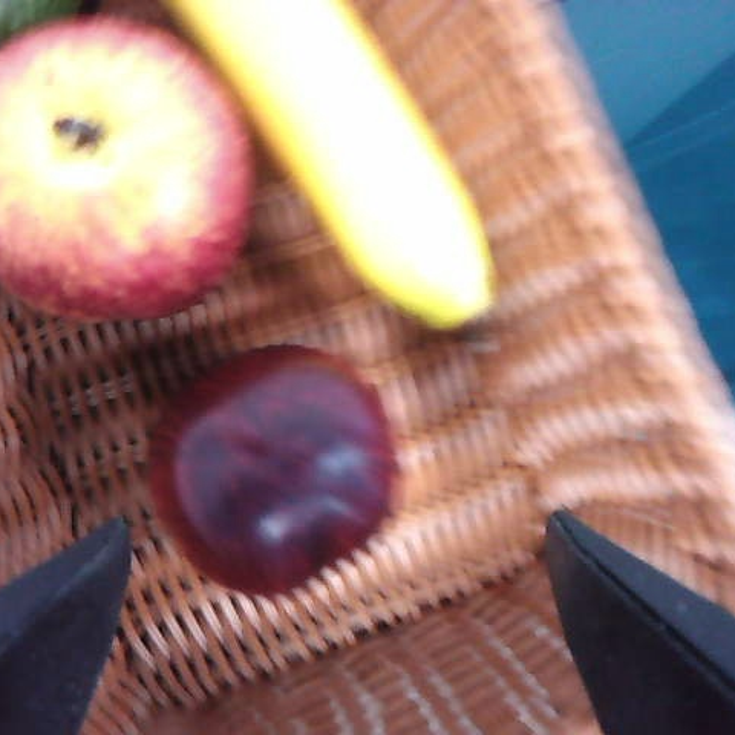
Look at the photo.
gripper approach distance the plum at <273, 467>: 0.027 metres
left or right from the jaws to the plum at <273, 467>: Left
